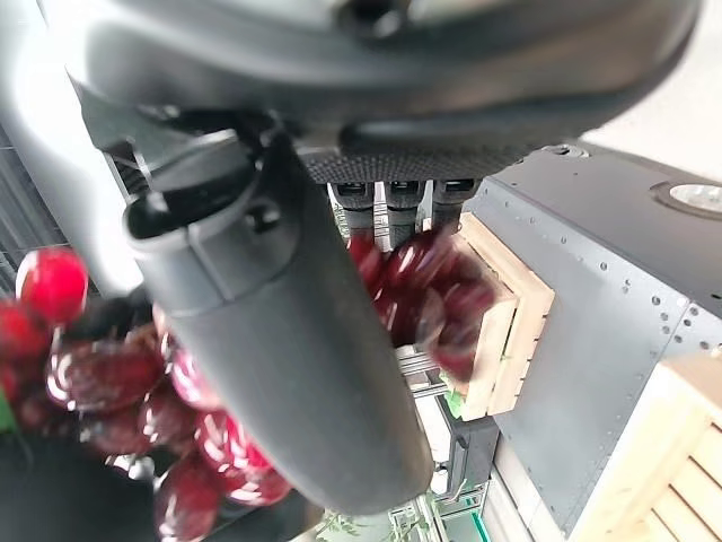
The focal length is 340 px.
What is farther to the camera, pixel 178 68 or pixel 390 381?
pixel 390 381

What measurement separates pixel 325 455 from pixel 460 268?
0.266ft

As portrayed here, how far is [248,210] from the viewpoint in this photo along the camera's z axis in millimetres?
51

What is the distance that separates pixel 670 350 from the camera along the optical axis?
0.443 meters

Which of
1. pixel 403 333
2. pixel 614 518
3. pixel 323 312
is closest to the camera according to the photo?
pixel 323 312

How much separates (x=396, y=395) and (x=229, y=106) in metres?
0.062

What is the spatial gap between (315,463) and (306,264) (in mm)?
41

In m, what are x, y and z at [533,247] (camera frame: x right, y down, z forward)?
(0.341, -0.066, 0.671)

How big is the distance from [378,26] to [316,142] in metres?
0.025

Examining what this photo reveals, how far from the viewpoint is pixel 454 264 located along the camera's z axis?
123 mm

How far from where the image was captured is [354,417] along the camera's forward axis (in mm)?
67

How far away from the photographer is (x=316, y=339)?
2.41 inches

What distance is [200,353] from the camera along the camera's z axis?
0.061 meters

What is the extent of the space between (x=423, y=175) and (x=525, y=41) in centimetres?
4.2

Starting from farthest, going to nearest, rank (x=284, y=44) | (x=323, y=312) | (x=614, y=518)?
(x=614, y=518), (x=323, y=312), (x=284, y=44)

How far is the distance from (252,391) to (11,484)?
100mm

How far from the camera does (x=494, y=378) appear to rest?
0.738 metres

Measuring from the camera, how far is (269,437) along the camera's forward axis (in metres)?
0.066

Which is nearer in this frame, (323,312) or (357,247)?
(323,312)

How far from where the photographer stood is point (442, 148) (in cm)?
6.2

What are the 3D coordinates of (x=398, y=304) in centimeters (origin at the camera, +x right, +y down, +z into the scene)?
(1.4, 0.8, 12.2)

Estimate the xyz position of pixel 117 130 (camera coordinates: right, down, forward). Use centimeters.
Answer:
(-3.5, -2.2, 5.0)

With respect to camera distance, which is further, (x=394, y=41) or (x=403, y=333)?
(x=403, y=333)
